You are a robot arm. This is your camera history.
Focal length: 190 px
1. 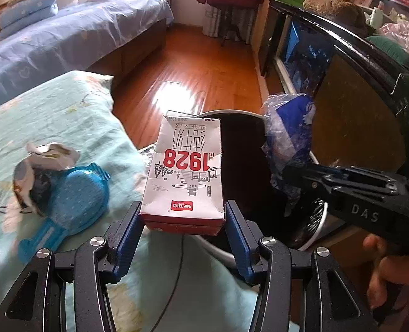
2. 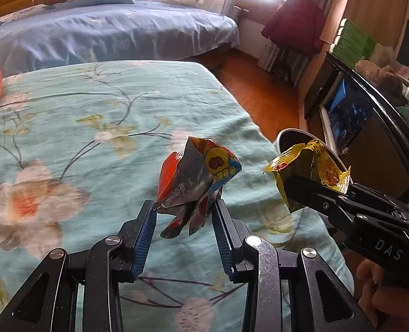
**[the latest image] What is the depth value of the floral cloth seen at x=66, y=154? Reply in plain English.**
Looking through the camera, the floral cloth seen at x=66, y=154 is about 16.0 cm away.

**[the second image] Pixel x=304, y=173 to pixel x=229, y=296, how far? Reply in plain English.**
Taking depth into account, pixel x=304, y=173 and pixel x=229, y=296 are 10.7 cm apart.

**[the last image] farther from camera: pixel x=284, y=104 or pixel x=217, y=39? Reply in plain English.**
Ranking pixel x=284, y=104 and pixel x=217, y=39 by depth, the farther comes out as pixel x=284, y=104.

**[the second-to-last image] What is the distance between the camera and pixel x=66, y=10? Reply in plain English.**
Pixel x=66, y=10 sits 90.5 cm from the camera.

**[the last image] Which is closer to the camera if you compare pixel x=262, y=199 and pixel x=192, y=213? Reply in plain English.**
For pixel x=262, y=199 versus pixel x=192, y=213, closer to the camera is pixel x=192, y=213.

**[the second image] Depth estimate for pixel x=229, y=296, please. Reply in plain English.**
The distance from the camera to pixel x=229, y=296 is 12.3 cm.

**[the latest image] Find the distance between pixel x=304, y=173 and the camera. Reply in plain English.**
Pixel x=304, y=173 sits 12.7 cm from the camera.

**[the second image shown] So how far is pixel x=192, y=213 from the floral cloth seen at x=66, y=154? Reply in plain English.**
The distance separating pixel x=192, y=213 and the floral cloth seen at x=66, y=154 is roughly 14.8 cm.

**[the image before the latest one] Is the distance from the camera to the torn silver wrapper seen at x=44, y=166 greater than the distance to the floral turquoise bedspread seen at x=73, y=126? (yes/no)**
No.

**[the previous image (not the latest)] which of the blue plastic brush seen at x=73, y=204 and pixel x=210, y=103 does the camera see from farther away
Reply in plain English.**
Seen from the camera, of the blue plastic brush seen at x=73, y=204 and pixel x=210, y=103 the further one is pixel x=210, y=103.

